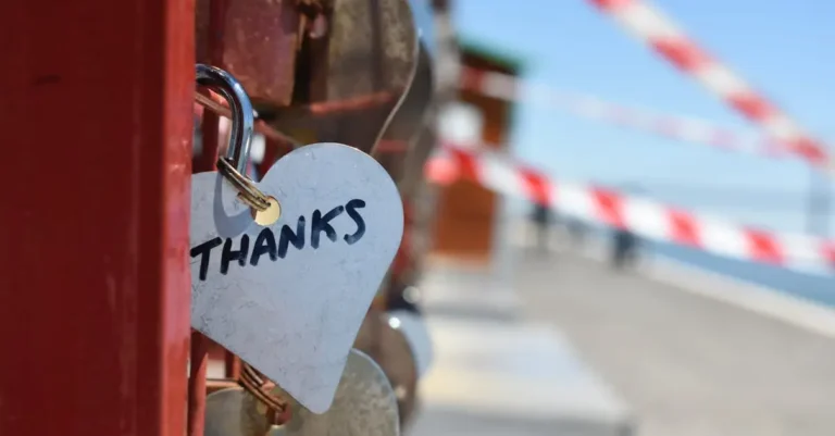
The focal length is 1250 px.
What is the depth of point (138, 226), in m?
0.379
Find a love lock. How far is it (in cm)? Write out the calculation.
Pixel: (290, 254)
Edges: (228, 75), (307, 408)
Apparent size = √((307 − 228)² + (408 − 75)²) = 342 px
Physical size ≈ 10.6 cm
Distance = focal length × physical size / apparent size = 1250 × 10.6 / 342 = 38.7 cm
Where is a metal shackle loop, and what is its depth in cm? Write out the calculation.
Pixel: (237, 133)
Edges: (219, 69), (253, 208)
Apparent size = √((253 − 219)² + (208 − 69)²) = 143 px
Physical size ≈ 4.5 cm
Distance = focal length × physical size / apparent size = 1250 × 4.5 / 143 = 39.3 cm
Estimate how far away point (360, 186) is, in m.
0.390
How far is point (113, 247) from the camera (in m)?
0.378
